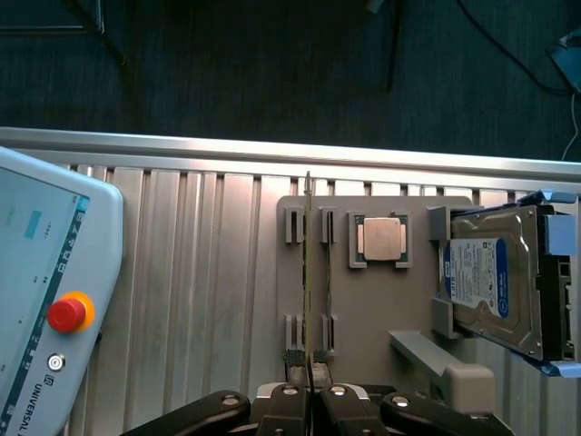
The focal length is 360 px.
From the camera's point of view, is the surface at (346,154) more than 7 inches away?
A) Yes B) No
A
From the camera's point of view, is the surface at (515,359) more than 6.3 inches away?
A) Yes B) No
A
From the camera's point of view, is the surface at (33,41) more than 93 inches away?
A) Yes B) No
B
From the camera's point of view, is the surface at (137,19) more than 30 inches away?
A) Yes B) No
A
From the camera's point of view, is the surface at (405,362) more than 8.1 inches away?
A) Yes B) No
A
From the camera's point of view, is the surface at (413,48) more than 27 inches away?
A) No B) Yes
B
